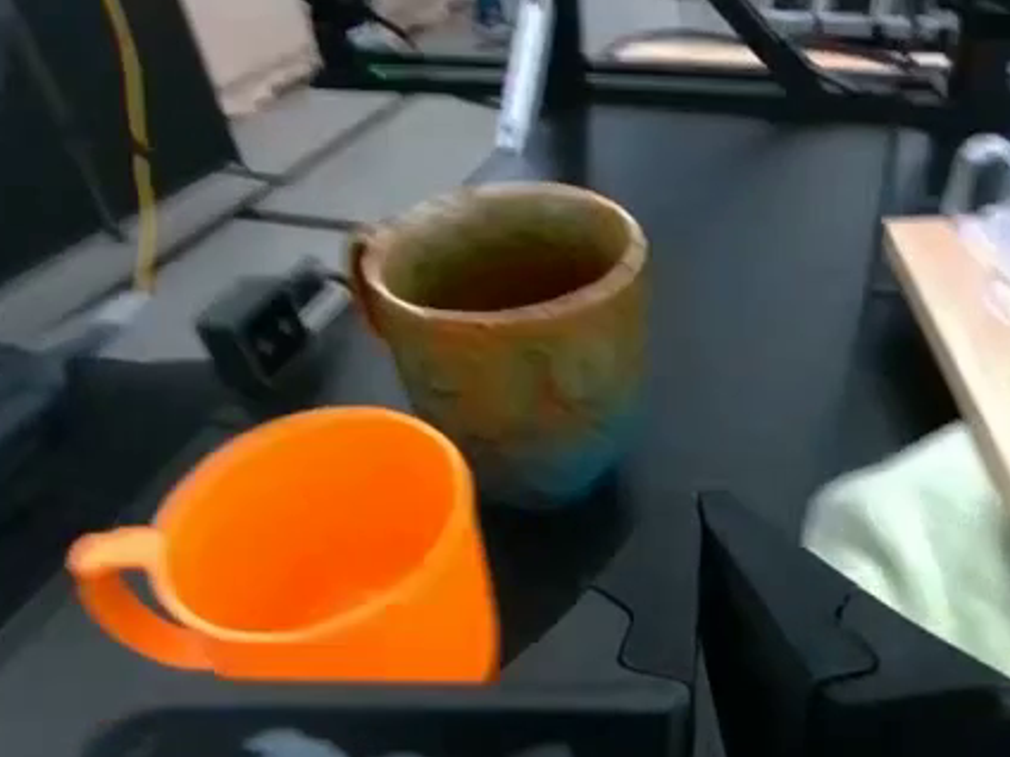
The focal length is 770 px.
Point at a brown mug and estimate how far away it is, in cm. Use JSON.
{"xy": [501, 274], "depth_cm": 33.3}
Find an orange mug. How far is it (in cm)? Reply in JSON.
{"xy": [310, 560], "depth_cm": 27.1}
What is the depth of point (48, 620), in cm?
30.7
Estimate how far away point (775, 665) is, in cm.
6.8
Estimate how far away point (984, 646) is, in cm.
24.6
